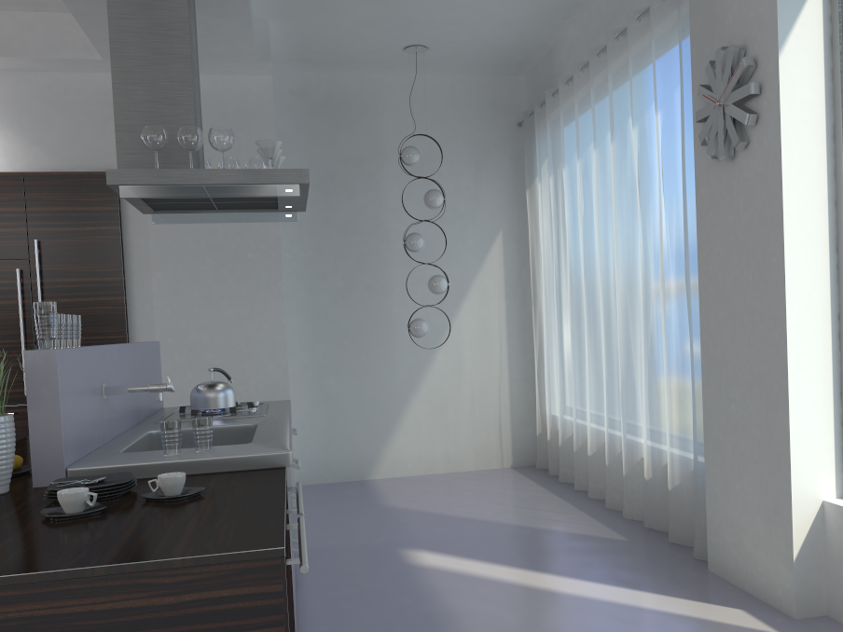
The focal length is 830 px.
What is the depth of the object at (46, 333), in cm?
276.2
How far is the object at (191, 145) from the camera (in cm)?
398.0
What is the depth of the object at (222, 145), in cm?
401.2
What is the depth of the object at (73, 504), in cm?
224.4
